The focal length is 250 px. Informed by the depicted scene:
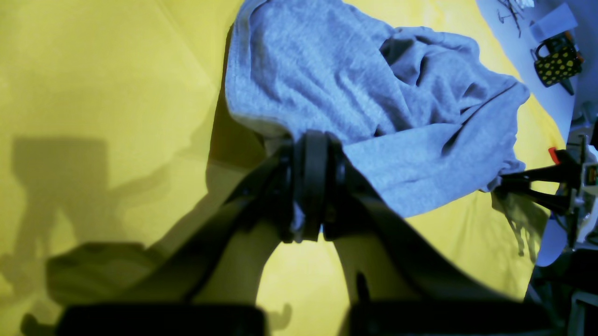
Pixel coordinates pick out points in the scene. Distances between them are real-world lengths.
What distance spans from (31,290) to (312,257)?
170mm

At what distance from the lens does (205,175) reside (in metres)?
0.185

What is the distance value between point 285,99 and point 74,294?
0.174m

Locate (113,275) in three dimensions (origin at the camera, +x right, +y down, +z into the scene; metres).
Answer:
(-0.112, 0.061, 0.148)

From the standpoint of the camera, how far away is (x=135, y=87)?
17.8 centimetres

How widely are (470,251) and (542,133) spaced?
0.440 meters

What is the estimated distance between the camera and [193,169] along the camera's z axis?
182 mm

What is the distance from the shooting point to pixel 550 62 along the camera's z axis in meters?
0.737

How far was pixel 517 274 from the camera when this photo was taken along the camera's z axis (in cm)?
36.1

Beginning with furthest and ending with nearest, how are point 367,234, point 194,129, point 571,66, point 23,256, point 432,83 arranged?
1. point 571,66
2. point 432,83
3. point 194,129
4. point 23,256
5. point 367,234

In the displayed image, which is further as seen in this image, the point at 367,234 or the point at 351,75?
the point at 351,75

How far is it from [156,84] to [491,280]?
433 mm

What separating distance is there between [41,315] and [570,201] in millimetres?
541

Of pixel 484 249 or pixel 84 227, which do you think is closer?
pixel 84 227

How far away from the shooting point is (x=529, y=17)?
2.881ft

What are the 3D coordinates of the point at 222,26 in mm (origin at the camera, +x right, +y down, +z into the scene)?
(-71, -127, 222)

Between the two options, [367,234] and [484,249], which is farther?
[484,249]

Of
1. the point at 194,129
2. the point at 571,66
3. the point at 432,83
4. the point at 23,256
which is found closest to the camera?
the point at 23,256

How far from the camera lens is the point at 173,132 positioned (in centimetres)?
18.2

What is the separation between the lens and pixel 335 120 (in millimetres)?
209

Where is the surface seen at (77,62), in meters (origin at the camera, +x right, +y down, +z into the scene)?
(-0.150, -0.072, 0.166)

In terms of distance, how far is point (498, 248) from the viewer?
1.144 ft

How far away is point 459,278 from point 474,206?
1.158 feet
